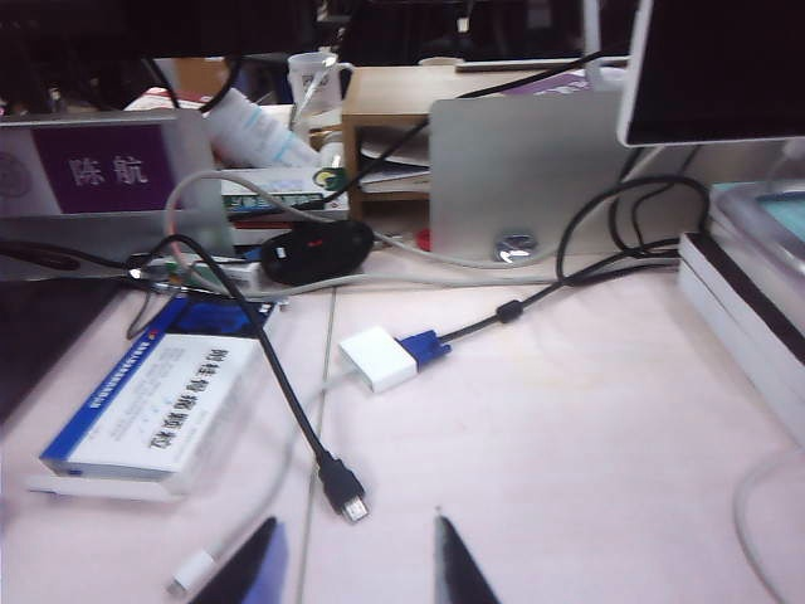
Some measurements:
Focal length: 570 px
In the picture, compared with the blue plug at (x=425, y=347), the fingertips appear lower.
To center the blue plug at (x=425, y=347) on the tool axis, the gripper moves 0.6 in to the right and 6.9 in down.
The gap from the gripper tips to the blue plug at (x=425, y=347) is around 14.4 in.
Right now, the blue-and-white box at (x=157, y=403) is 13.9 in from the gripper tips.
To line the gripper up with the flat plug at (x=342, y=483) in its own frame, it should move 1.4 in to the left and 7.4 in down.
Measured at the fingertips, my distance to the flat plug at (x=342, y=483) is 10.6 in.
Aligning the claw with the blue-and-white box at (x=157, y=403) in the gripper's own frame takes 6.8 in to the left and 7.0 in down.
